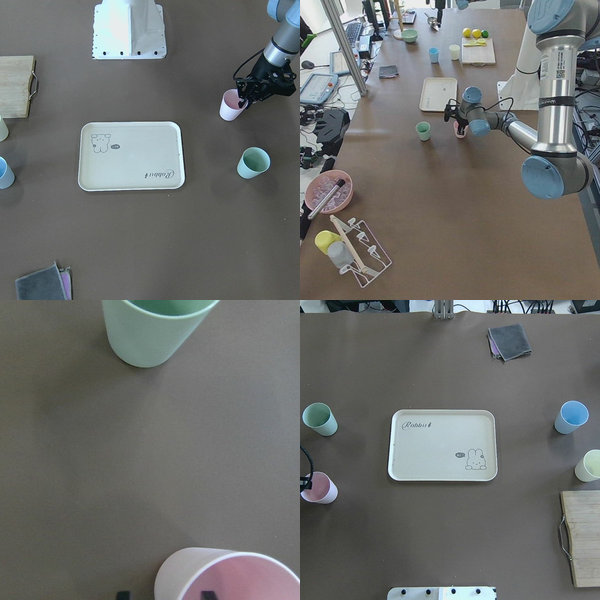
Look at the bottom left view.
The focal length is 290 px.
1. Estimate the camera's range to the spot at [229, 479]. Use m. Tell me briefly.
0.233m or so.
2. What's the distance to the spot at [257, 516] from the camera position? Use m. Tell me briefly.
Around 0.232m.
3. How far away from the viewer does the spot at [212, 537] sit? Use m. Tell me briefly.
Close to 0.222m.
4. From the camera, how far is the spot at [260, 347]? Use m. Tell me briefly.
Roughly 0.261m from the viewpoint.
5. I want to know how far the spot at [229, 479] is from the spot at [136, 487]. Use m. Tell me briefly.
The distance is about 0.075m.
